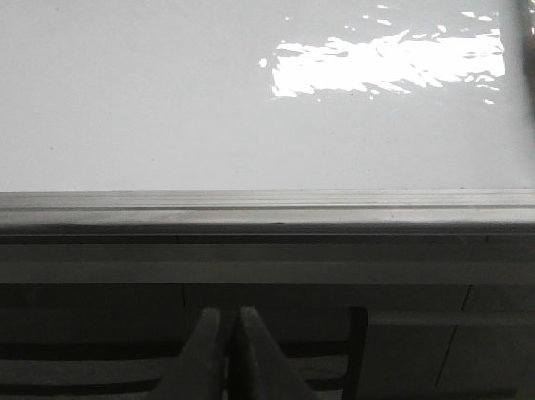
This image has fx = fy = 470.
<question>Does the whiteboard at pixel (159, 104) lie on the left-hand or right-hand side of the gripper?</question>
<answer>left</answer>
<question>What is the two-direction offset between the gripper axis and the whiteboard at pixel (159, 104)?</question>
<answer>3.4 centimeters to the left, then 3.5 centimeters up</answer>
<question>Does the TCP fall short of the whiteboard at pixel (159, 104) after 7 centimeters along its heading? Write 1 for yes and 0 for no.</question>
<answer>1</answer>
